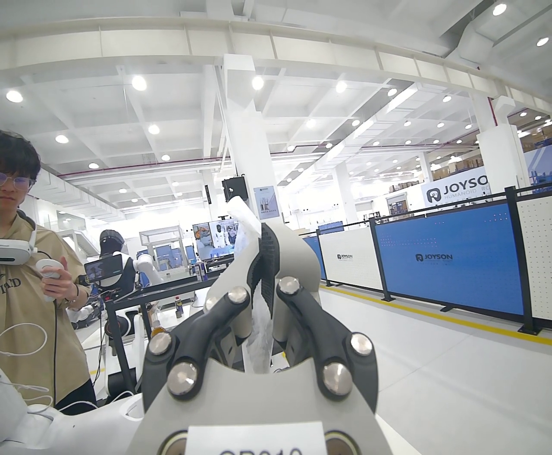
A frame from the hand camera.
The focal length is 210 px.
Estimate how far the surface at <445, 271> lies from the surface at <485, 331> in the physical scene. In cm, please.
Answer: 59.1 cm.
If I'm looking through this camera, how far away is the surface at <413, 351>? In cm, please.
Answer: 168.0 cm.
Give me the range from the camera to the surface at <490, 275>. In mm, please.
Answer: 1684 mm.
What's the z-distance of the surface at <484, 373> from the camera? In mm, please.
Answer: 1262 mm.
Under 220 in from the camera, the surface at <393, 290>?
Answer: Yes.
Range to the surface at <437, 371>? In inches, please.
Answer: 55.6 in.
